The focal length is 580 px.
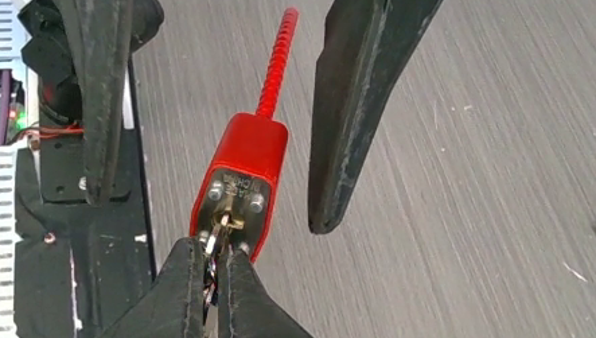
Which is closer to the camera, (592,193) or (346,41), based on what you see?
(346,41)

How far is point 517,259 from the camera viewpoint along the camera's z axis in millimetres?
543

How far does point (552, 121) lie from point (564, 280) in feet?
0.59

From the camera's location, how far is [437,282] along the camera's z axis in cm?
50.7

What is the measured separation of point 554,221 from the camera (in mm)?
579

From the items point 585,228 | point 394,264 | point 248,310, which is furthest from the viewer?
point 585,228

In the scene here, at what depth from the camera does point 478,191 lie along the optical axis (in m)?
0.57

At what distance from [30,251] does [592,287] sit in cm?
48.5

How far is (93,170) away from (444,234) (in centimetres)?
43.6

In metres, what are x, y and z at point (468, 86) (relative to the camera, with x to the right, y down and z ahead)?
(0.176, -0.085, 0.639)

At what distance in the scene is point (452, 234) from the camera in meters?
0.54

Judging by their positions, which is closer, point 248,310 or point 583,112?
point 248,310

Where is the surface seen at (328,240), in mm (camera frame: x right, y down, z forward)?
(24, 61, 497)

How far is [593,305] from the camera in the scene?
0.54 metres

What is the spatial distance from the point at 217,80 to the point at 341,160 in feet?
1.36

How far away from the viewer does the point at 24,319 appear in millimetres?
388

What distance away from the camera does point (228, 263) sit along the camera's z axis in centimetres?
12.2

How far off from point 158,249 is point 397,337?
20.3 cm

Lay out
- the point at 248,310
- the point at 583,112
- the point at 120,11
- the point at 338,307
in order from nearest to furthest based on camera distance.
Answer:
the point at 248,310
the point at 120,11
the point at 338,307
the point at 583,112

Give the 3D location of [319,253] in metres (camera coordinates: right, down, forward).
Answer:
(0.016, 0.071, 0.488)

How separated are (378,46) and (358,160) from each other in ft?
0.10

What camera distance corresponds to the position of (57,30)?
1.208 ft

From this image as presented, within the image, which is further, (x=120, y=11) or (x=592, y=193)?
(x=592, y=193)
